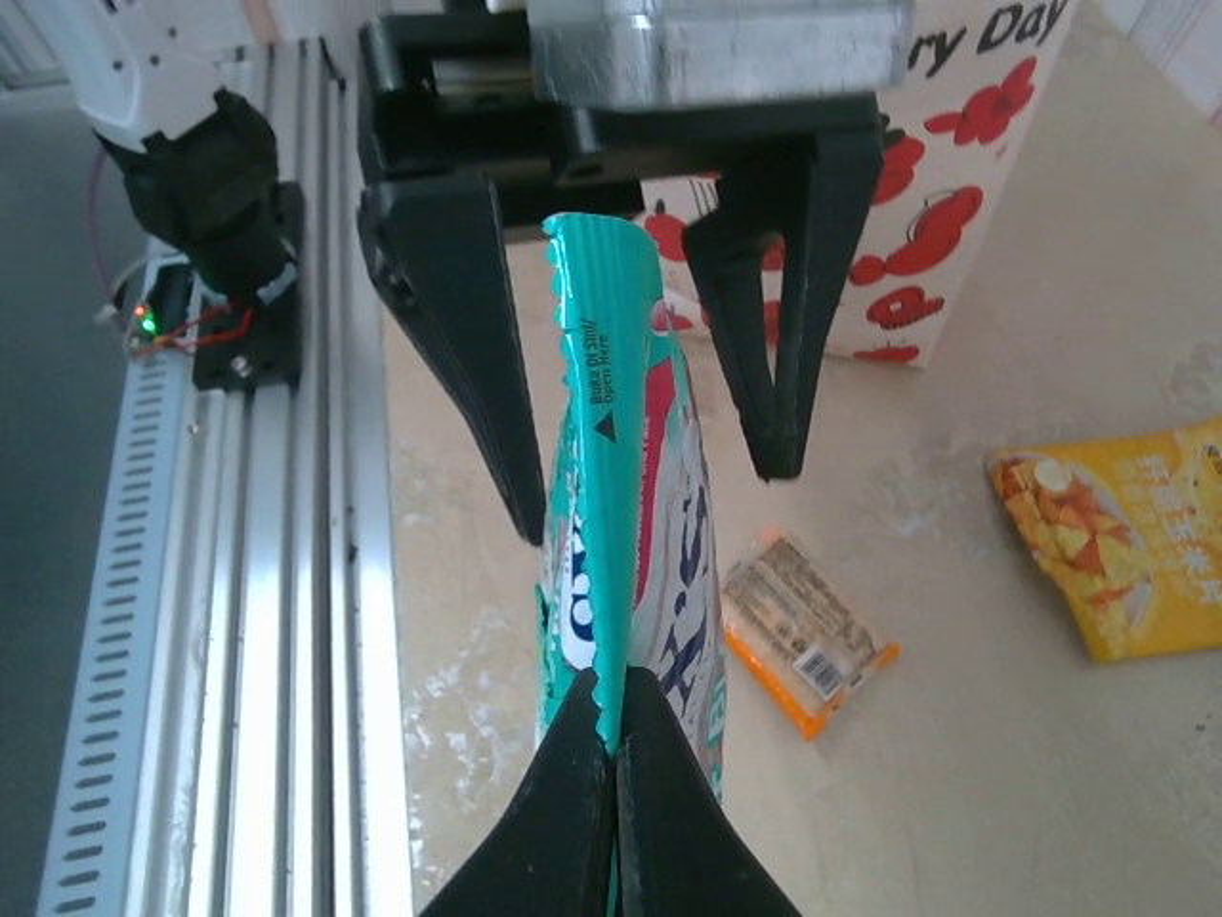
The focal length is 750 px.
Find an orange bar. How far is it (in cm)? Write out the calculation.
Location: (810, 635)
Endpoints: (730, 569), (849, 690)
Size in pixels = sqrt((849 - 730)**2 + (690 - 569)**2) = 170 px
Actual size ~ 8.7 cm
Depth = focal length * actual size / size in pixels = 750 * 8.7 / 170 = 38.4 cm
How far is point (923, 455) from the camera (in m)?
0.473
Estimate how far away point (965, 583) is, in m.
0.429
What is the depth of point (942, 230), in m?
0.388
